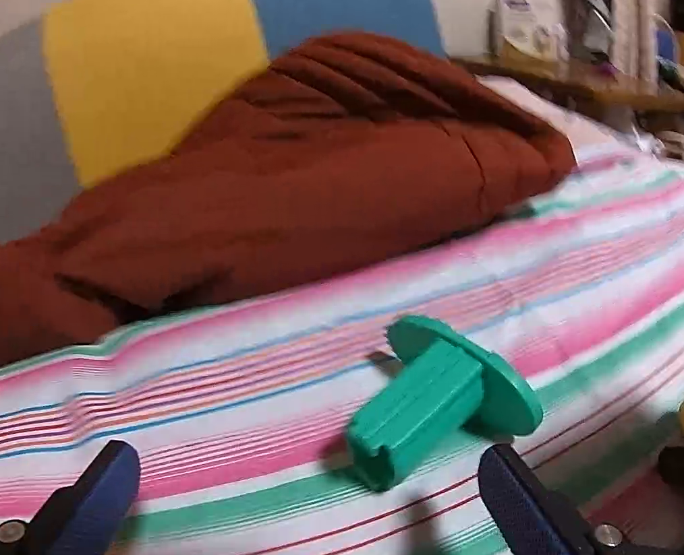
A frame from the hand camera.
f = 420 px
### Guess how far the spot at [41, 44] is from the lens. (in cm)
51.7 centimeters

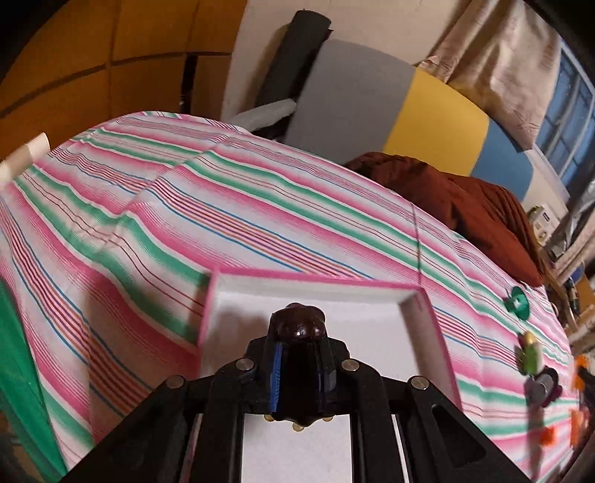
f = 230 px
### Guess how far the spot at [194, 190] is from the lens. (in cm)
24.6 centimeters

